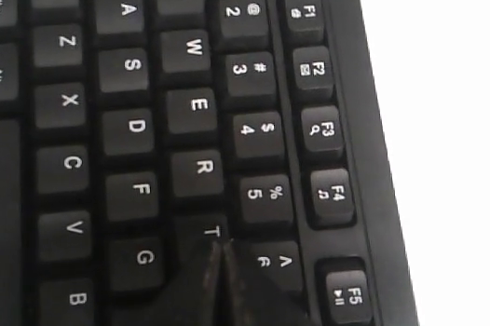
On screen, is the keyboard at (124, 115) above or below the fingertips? Above.
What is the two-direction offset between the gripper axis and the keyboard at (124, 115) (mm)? Left: 28 millimeters, up: 41 millimeters.
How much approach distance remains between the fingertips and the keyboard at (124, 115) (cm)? About 3.1 centimeters.
